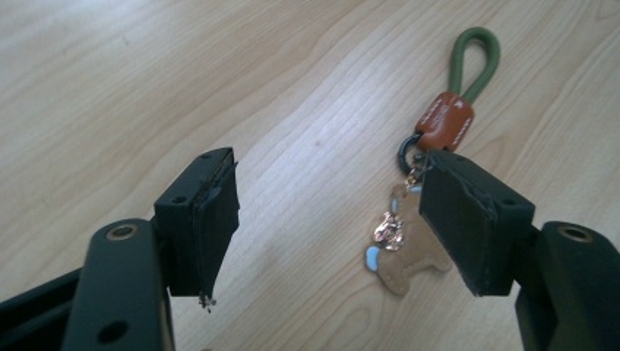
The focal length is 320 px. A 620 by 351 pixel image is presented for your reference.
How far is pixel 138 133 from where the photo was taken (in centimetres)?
17.8

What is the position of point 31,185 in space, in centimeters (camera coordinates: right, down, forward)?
(-14.5, 0.5, 16.4)

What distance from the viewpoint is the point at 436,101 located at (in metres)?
0.19

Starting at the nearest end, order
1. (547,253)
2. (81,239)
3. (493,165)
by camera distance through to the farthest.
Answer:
(547,253) < (81,239) < (493,165)

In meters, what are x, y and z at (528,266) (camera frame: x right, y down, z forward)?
(0.049, 0.021, 0.071)

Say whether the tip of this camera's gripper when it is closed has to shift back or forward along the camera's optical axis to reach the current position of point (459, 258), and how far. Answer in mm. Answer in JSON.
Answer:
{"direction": "back", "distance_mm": 19}

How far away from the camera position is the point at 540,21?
23.1cm

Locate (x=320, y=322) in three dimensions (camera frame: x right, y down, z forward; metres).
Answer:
(0.005, 0.070, 0.150)

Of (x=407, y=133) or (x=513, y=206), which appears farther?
(x=407, y=133)

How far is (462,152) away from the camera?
0.618ft

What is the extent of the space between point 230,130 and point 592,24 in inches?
10.76

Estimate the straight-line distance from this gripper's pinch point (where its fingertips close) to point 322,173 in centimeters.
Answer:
7.0

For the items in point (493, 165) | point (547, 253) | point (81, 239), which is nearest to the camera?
point (547, 253)

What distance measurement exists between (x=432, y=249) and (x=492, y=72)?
0.13m

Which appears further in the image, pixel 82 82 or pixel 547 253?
pixel 82 82

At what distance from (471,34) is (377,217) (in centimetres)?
14.5

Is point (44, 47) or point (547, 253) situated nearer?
point (547, 253)

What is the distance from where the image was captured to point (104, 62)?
194 millimetres

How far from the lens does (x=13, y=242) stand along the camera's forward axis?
15.4 cm

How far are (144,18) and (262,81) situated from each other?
0.303 feet

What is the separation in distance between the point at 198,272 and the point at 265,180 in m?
0.10

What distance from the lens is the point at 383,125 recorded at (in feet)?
0.63

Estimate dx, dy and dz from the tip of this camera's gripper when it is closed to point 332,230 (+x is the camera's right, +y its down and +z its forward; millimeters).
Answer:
(7, 33, 59)

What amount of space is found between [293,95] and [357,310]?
12.6 centimetres

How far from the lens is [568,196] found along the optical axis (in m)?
0.18

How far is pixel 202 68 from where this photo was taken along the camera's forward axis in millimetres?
197

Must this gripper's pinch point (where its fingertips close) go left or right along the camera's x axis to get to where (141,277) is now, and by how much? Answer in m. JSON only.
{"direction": "left", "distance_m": 0.037}
